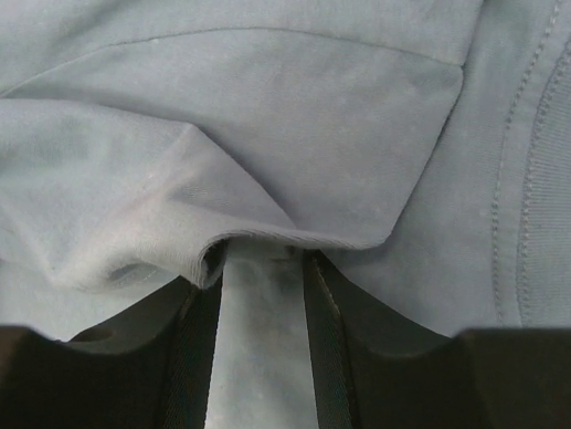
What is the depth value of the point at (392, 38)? 12.8 centimetres.
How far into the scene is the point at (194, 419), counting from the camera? 9.5 centimetres.
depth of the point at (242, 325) 16.7 centimetres.
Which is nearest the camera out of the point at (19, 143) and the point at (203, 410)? The point at (203, 410).
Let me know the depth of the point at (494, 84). 12.3 centimetres.
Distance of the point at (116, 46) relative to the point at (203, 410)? 13.2 centimetres.
